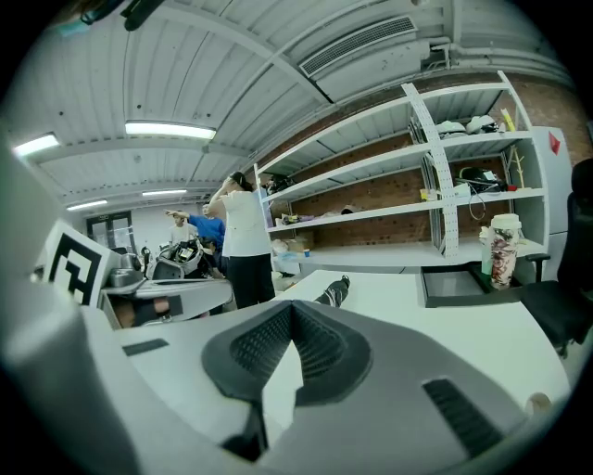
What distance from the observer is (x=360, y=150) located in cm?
151.5

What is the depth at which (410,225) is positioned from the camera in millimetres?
1333

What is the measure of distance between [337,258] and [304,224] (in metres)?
0.50

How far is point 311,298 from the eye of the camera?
48.7cm

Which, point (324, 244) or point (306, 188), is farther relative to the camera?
point (324, 244)

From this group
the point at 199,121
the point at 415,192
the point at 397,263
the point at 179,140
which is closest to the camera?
the point at 397,263

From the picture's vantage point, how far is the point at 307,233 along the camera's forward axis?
202.1 centimetres

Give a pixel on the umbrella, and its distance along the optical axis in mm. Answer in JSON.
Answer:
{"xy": [334, 294], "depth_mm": 385}

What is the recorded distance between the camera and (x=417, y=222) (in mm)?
1282

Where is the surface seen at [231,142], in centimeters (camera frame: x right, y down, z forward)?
(-130.0, -182.0, 236.4)

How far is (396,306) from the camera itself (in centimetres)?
31.9

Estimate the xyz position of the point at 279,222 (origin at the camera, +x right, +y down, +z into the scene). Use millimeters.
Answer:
(-225, -151, 1842)

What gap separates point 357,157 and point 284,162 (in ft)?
3.05

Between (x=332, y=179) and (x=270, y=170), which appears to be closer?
(x=332, y=179)

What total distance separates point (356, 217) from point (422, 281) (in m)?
0.82

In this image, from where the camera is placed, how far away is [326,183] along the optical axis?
1.53 m

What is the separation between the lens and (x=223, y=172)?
359.6 centimetres

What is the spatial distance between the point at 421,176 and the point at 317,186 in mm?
1210
